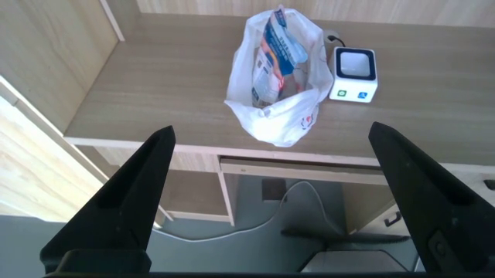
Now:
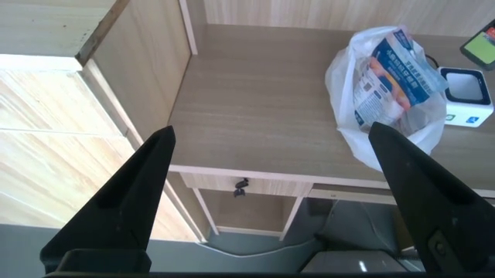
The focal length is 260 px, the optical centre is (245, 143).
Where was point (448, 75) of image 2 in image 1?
[342, 54]
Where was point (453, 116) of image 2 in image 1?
[345, 91]
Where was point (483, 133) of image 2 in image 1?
[374, 108]
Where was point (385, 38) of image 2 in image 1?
[270, 18]
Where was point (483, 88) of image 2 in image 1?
[371, 65]
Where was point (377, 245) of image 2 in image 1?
[326, 229]
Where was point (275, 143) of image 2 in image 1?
[177, 118]
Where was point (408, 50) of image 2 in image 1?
[283, 27]
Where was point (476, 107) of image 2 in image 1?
[362, 83]
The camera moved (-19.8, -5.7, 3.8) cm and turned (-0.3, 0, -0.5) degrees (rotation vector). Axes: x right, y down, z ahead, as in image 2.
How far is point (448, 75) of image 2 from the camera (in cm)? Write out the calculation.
Match in image 1: (342, 54)
Lens distortion: small
With the camera's turn undone = (342, 54) rotated by (0.3, 0, 0.5) degrees = (343, 53)
Parallax in x = 343 - 448 = -105 px
Pixels from centre = 343 - 245 = 98 px
Depth = (focal length · move right - pixels from centre · move ahead) / parallax = (260 · (-19.8) - 98 · 3.8) / (-105) = (-5148 - 372.4) / (-105) = -5520.4 / (-105) = 52.6 cm
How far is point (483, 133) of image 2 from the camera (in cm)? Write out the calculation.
Match in image 1: (374, 108)
Lens distortion: small
With the camera's turn undone = (374, 108) rotated by (0.3, 0, 0.5) degrees = (374, 108)
Parallax in x = 374 - 483 = -109 px
Pixels from centre = 374 - 245 = 129 px
Depth = (focal length · move right - pixels from centre · move ahead) / parallax = (260 · (-19.8) - 129 · 3.8) / (-109) = (-5148 - 490.2) / (-109) = -5638.2 / (-109) = 51.7 cm
